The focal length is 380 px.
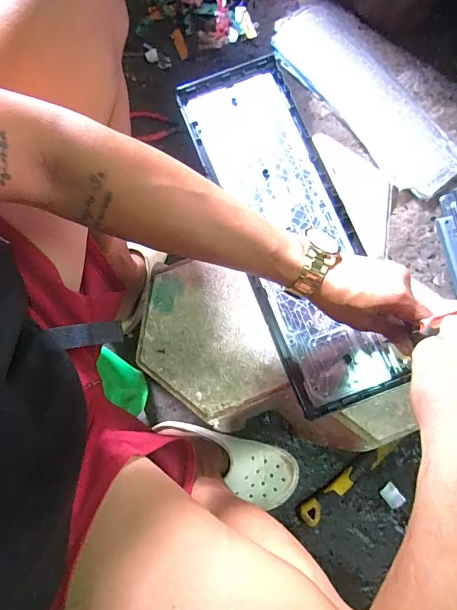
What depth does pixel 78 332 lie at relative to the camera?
388 mm

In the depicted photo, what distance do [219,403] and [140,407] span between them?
254 mm

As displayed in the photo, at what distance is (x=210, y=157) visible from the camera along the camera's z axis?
50.3 cm

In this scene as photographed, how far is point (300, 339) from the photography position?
46.1 cm

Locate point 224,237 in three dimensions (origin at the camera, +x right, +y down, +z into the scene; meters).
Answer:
(-0.004, -0.060, 0.337)

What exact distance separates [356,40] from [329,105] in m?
0.152

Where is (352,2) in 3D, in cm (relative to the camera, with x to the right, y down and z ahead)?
(25.5, -62.1, 77.4)

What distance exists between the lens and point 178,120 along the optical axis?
745mm

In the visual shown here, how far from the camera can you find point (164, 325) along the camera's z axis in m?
0.470

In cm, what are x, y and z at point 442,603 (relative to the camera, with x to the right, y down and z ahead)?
(8.4, 11.7, 15.2)

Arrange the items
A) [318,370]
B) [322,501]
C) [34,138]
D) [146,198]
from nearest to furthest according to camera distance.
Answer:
[34,138]
[146,198]
[318,370]
[322,501]

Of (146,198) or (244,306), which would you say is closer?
(146,198)

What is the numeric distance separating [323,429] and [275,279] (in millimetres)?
285

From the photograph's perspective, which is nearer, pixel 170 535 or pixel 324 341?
pixel 170 535

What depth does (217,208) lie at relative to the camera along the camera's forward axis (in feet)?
1.069

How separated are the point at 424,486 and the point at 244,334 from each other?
0.994 feet

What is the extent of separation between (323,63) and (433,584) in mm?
890

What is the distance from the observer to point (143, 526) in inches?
13.40

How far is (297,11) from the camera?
803mm

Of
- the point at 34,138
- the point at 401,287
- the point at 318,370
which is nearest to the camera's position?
the point at 34,138

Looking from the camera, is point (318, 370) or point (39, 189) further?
point (318, 370)

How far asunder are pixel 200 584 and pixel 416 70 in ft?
3.056

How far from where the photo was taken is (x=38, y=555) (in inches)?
10.45
